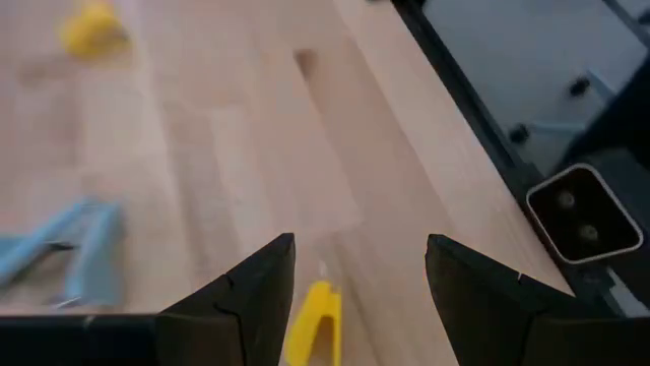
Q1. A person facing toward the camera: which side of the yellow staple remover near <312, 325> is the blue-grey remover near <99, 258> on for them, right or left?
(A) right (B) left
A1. A

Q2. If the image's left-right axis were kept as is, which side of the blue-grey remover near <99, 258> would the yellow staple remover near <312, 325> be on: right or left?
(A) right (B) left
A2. A

